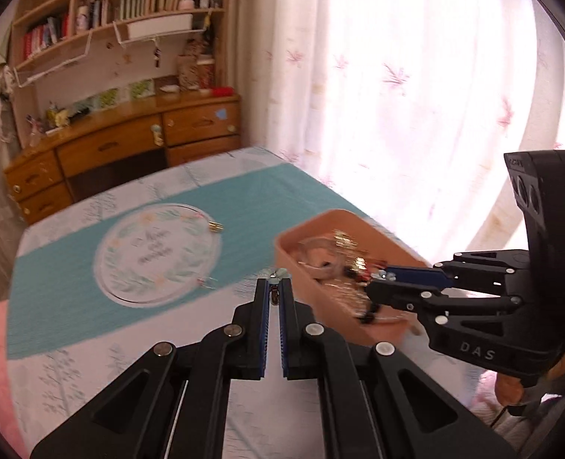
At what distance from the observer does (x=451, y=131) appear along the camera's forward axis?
30.3 centimetres

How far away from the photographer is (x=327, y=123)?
1.767ft

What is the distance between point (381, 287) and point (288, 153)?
0.700 meters

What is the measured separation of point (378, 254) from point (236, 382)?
0.241 metres

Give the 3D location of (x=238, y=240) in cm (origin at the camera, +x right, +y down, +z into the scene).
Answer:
(-6.3, 1.6, 32.2)

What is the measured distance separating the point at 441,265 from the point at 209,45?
1.428 metres

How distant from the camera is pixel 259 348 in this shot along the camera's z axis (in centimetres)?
7.0

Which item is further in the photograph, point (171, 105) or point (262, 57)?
point (171, 105)

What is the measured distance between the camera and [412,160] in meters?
0.386

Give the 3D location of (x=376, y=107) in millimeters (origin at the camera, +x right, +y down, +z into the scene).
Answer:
(184, -234, 371)

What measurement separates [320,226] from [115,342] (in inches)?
11.96

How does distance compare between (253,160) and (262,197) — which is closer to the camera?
(262,197)

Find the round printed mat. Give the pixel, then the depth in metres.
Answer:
[158, 254], 0.287 metres

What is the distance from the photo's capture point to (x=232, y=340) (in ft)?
0.228

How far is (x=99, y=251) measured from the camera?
0.894 feet

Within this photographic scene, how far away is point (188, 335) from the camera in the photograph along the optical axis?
0.692ft

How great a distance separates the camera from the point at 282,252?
0.826 ft

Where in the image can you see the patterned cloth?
[76, 367]

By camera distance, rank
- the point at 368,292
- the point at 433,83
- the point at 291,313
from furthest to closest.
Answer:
1. the point at 433,83
2. the point at 368,292
3. the point at 291,313
